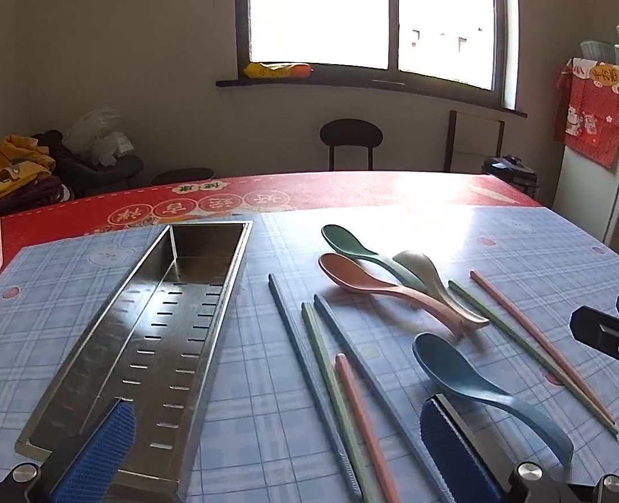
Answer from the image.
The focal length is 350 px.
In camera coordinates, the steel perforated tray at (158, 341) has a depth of 25 centimetres.
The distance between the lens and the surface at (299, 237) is 43 centimetres.
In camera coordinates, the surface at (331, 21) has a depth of 131 centimetres.
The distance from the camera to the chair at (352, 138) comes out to 133 centimetres.
